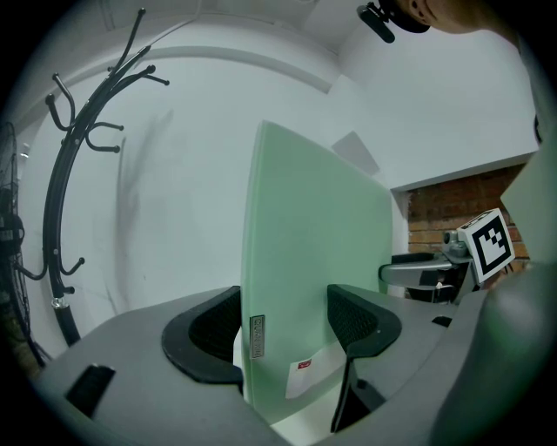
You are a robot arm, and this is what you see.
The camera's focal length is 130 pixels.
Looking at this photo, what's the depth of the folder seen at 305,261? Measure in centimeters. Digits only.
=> 10.7
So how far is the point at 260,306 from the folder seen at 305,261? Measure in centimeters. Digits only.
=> 5.0
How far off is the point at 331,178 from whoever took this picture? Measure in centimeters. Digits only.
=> 12.5
